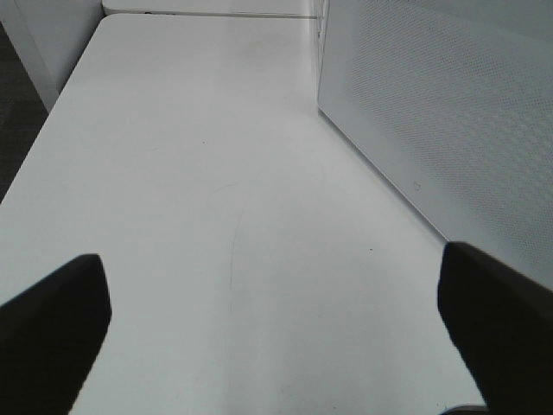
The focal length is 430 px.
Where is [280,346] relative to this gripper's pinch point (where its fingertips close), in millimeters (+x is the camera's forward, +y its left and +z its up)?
(235, -5, -99)

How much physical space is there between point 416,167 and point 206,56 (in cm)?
36.1

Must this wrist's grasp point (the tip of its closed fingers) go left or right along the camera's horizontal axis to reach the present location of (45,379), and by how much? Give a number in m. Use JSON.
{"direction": "left", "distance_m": 0.048}

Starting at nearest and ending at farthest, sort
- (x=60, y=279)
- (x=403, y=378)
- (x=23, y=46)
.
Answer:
(x=60, y=279) → (x=403, y=378) → (x=23, y=46)

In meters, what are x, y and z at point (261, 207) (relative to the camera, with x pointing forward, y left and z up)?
(0.450, 0.014, -0.020)

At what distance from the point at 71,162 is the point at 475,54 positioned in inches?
16.55

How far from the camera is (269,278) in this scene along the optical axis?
39.6cm

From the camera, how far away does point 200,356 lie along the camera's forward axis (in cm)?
35.0

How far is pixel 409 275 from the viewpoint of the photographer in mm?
401

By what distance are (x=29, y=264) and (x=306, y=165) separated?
29.6cm

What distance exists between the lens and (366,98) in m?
0.442

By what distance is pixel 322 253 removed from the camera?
0.413 m

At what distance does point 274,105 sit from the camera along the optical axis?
0.557m

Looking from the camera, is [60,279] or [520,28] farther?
[520,28]

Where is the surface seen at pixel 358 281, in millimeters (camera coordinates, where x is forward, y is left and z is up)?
(395, -77, -86)

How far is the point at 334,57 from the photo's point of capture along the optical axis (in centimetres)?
46.7

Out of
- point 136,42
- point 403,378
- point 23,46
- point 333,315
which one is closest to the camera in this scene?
point 403,378

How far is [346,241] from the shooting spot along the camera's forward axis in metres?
0.423

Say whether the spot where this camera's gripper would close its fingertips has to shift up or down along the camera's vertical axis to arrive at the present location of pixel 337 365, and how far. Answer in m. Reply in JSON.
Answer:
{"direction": "down", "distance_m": 0.111}

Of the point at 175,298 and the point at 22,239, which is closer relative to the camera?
the point at 175,298

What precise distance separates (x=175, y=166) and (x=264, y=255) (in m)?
0.156

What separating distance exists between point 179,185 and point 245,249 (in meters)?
0.112

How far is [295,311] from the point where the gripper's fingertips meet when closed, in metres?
0.266

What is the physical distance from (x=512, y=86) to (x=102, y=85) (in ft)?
1.620

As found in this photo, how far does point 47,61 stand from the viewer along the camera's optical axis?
1.817 ft

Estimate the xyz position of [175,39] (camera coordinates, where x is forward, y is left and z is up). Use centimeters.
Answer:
(65.6, 15.1, 22.8)

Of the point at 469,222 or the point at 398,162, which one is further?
the point at 398,162
